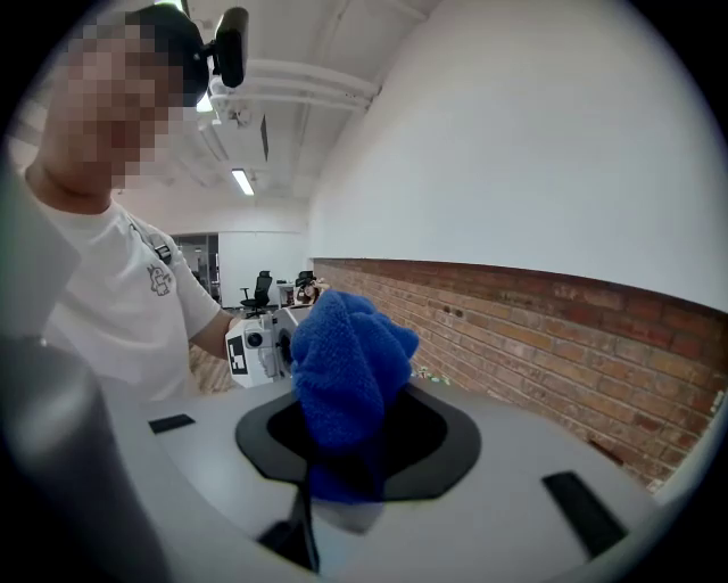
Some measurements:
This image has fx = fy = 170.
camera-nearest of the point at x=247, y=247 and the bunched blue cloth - the bunched blue cloth
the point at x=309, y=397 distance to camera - 0.2 feet
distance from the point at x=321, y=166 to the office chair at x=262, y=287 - 10.0 feet
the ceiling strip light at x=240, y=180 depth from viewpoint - 8.3 feet
